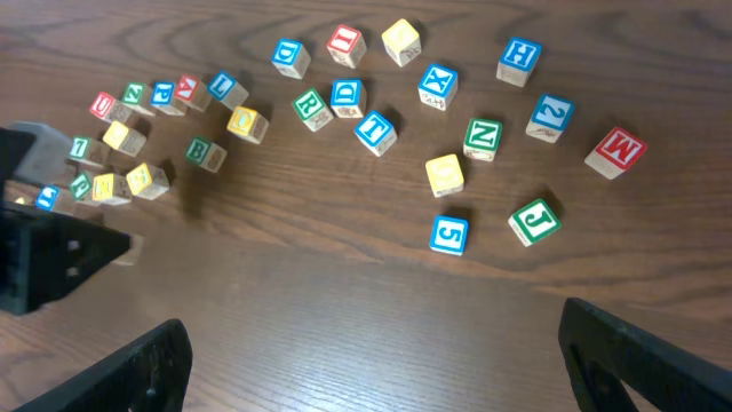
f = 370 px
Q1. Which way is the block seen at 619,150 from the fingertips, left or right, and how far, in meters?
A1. right 0.220 m

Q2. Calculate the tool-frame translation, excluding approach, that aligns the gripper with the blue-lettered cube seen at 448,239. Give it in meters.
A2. right 0.077 m and down 0.098 m

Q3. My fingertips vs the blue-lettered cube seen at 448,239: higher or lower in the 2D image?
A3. lower

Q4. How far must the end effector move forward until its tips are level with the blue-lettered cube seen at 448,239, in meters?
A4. about 0.222 m

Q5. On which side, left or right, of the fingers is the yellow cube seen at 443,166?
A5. right

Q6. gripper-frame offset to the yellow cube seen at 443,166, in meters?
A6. right 0.074 m, down 0.042 m and forward 0.263 m

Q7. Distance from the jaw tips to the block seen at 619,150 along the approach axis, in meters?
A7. about 0.239 m

